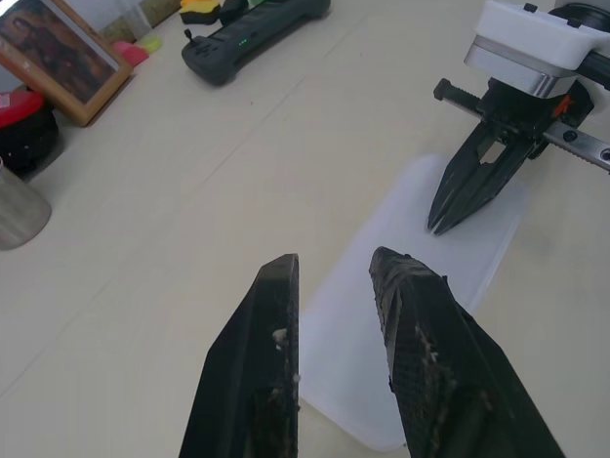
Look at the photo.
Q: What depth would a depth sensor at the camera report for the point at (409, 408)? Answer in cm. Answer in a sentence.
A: The picture puts the point at (409, 408) at a depth of 7.6 cm.
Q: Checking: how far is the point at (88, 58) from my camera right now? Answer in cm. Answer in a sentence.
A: As far as I can tell, the point at (88, 58) is 54.7 cm from the camera.
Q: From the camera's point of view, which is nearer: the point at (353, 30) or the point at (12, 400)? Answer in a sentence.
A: Of the point at (353, 30) and the point at (12, 400), the camera is closer to the point at (12, 400).
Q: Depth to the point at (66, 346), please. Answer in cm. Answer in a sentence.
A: The estimated depth of the point at (66, 346) from the camera is 31.4 cm.
